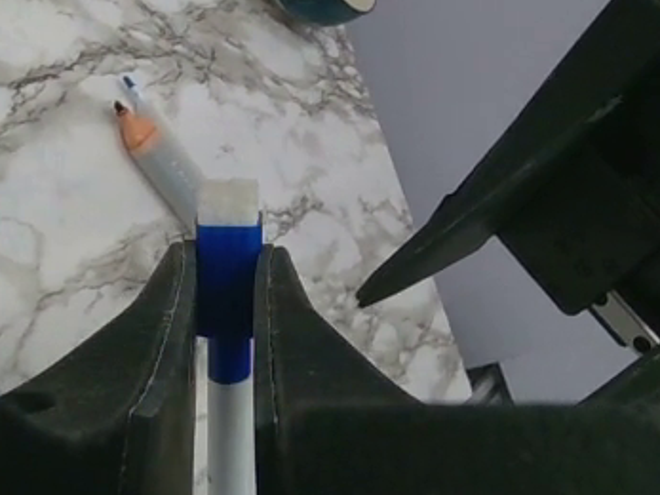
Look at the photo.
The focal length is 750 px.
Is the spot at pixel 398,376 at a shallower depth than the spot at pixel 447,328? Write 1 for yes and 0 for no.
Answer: 1
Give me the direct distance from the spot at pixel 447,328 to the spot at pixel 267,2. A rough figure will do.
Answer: 0.33 meters
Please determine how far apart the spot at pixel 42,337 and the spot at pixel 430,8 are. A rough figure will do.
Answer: 0.52 meters
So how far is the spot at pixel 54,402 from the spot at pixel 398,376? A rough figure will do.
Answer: 0.54 meters
